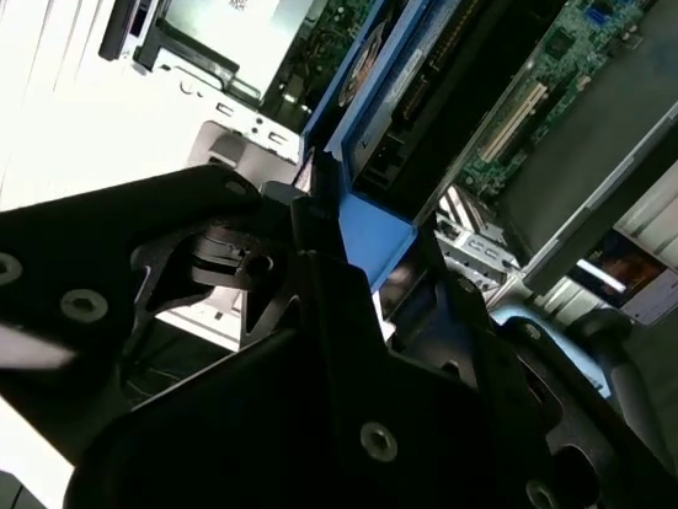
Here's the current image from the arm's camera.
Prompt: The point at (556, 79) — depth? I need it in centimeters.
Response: about 44.5 cm

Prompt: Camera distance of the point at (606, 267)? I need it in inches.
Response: about 22.1 in

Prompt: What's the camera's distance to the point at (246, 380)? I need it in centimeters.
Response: about 7.3 cm

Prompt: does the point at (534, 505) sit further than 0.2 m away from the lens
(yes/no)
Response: no

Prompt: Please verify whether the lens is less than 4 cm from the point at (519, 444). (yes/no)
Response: no

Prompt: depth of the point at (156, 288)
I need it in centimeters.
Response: about 9.9 cm

